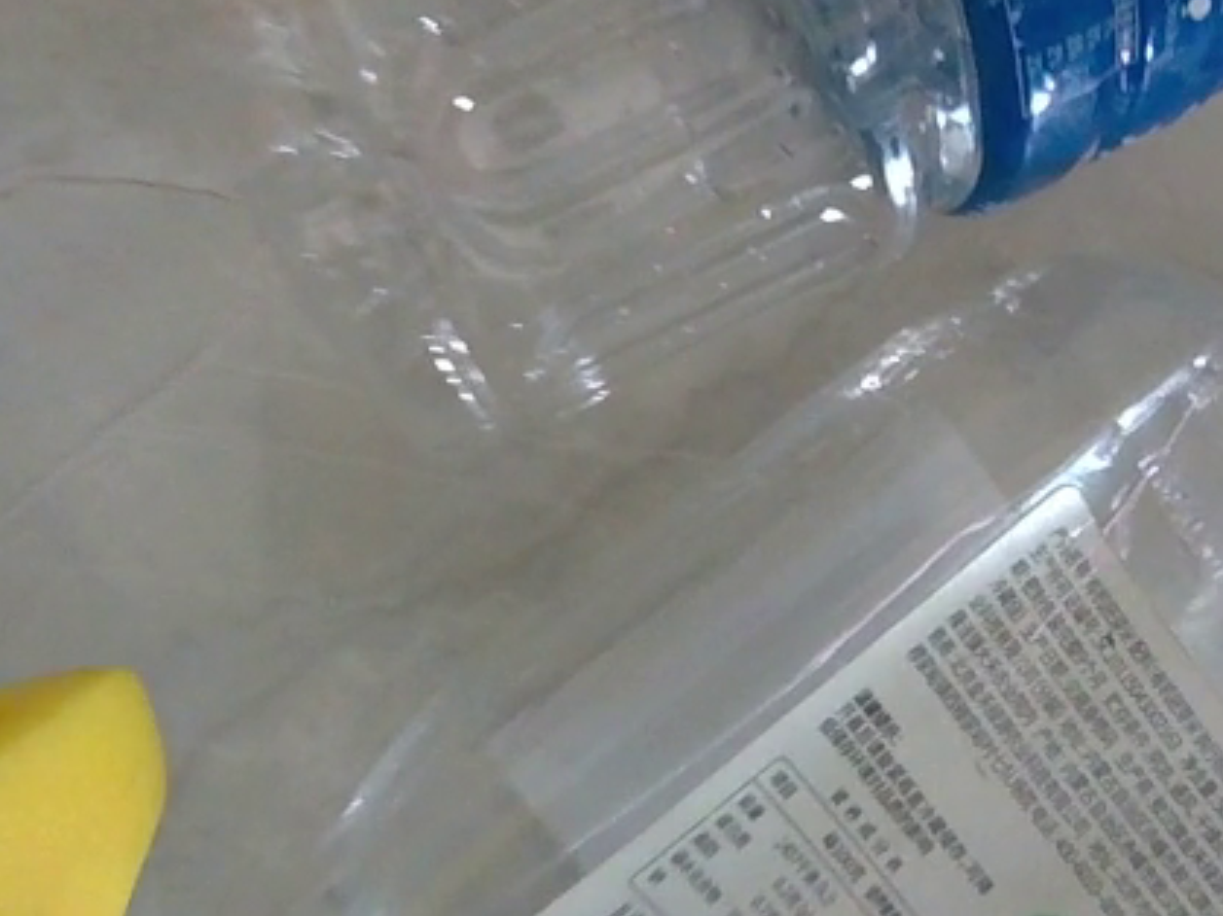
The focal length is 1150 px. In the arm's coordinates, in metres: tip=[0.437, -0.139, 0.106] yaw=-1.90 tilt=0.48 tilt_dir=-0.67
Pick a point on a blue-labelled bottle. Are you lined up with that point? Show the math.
Blue-labelled bottle: pixel (626, 94)
Spot straight below the gripper: (678, 620)
Error right in the image ≈ -0.006 m
Error up in the image ≈ 0.055 m
Image right, in the arm's axes = (cos(yaw), sin(yaw)) = (cos(-1.90), sin(-1.90)) = (-0.323, -0.946)
Image up, in the arm's axes = (-sin(yaw), cos(yaw)) = (0.946, -0.323)
Move = error right · image right + error up · image up = -0.006 · (-0.323, -0.946) + 0.055 · (0.946, -0.323) = (0.054, -0.012) m
Goal = tip + move = (0.437, -0.139) + (0.054, -0.012) = (0.491, -0.151) m
Length of the move = √(0.054² + (-0.012)²) = 0.055 m
Lined up (within 0.02 m)? 0.055 ≥ 0.02, so no
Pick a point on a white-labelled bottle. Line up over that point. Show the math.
White-labelled bottle: pixel (961, 672)
Spot straight below the gripper: (678, 620)
Error right in the image ≈ 0.033 m
Error up in the image ≈ -0.009 m
Image right, in the arm's axes = (cos(yaw), sin(yaw)) = (cos(-1.90), sin(-1.90)) = (-0.323, -0.946)
Image up, in the arm's axes = (-sin(yaw), cos(yaw)) = (0.946, -0.323)
Move = error right · image right + error up · image up = 0.033 · (-0.323, -0.946) + (-0.009) · (0.946, -0.323) = (-0.019, -0.028) m
Goal = tip + move = (0.437, -0.139) + (-0.019, -0.028) = (0.418, -0.167) m
Length of the move = √((-0.019)² + (-0.028)²) = 0.034 m
Already lined up (within 0.02 m)? 0.034 ≥ 0.02, so no
